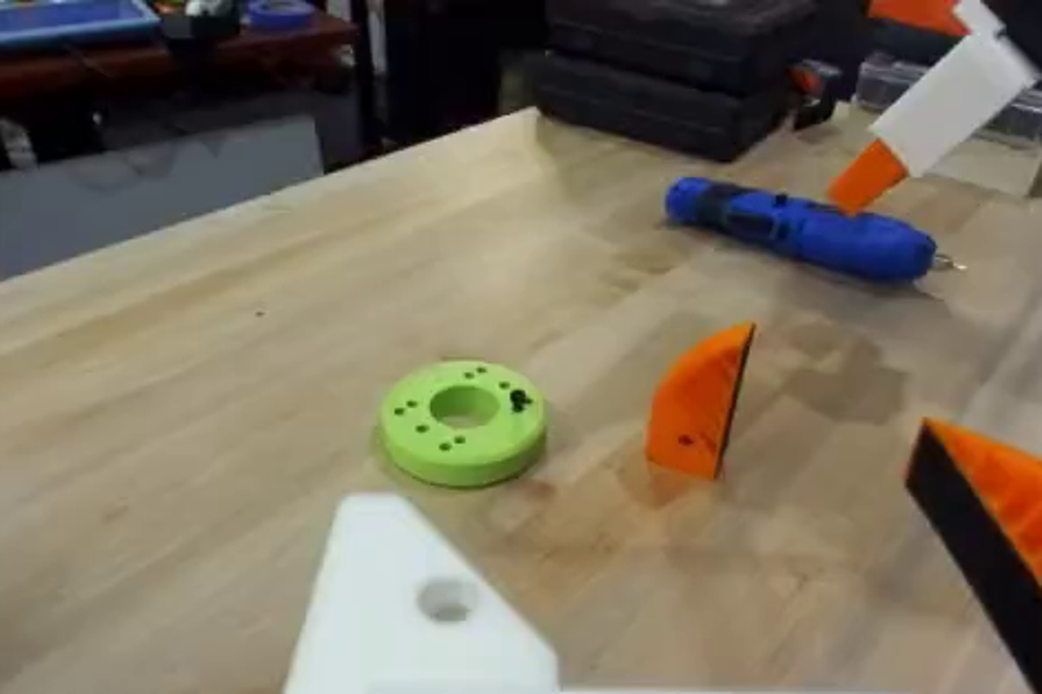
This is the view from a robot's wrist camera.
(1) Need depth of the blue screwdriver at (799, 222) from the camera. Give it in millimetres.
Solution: 607 mm
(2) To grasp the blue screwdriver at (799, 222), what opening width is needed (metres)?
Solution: 0.046 m
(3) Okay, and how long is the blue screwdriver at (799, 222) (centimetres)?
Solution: 20.8 cm
